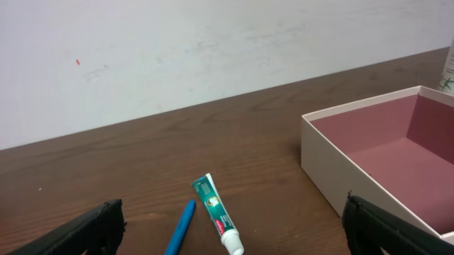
With respect to the gripper tips, the lateral displacement of the tube at pixel [203, 186] is 3.5 cm to the left.
Along where the gripper points, the separation between its tips and the tube at pixel [203, 186] is 19.0 cm.
